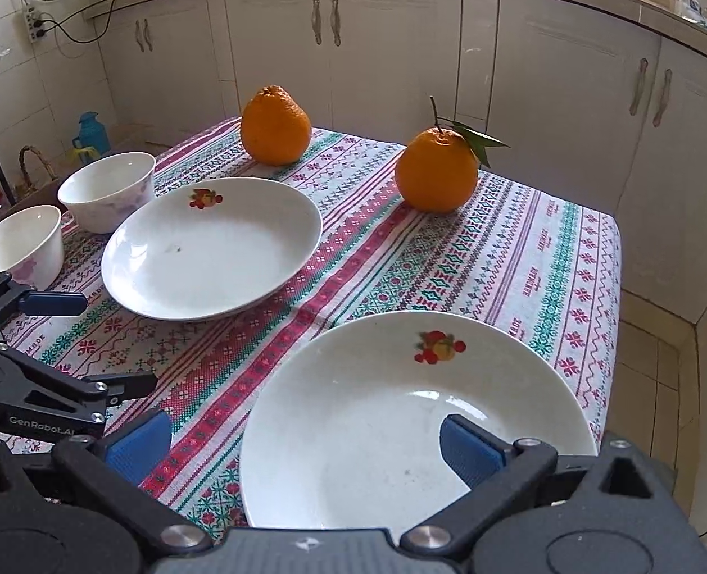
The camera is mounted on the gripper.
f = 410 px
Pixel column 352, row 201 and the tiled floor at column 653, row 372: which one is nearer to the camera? Pixel column 352, row 201 is closest.
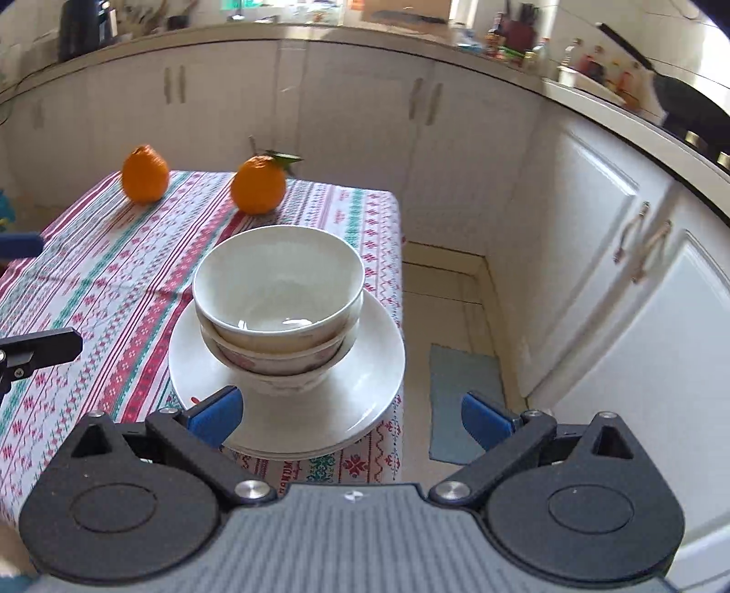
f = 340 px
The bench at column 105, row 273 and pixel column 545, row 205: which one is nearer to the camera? The bench at column 105, row 273 is closest.
